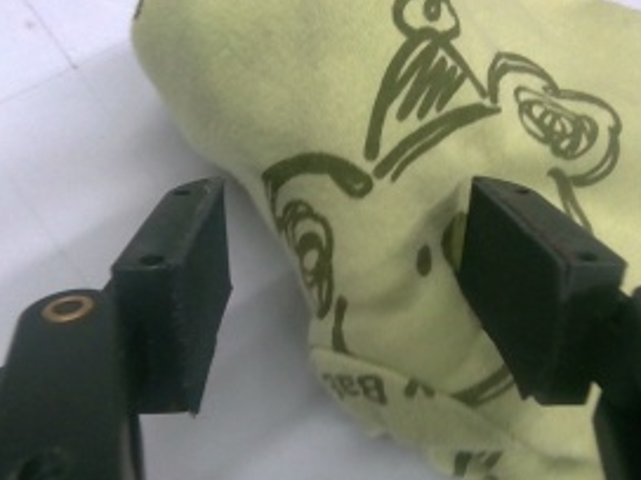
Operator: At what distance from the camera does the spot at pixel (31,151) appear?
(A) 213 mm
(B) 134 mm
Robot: (B) 134 mm
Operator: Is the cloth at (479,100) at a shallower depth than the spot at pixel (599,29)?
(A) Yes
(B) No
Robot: (A) Yes
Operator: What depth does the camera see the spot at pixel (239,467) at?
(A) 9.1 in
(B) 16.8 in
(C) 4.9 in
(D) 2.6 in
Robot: (C) 4.9 in
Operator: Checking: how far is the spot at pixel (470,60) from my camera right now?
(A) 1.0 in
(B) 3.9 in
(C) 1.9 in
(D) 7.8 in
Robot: (B) 3.9 in
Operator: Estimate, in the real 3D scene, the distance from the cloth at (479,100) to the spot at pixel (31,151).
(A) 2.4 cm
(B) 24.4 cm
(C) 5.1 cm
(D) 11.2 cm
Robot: (D) 11.2 cm
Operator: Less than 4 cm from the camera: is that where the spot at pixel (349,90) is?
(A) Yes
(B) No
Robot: (B) No
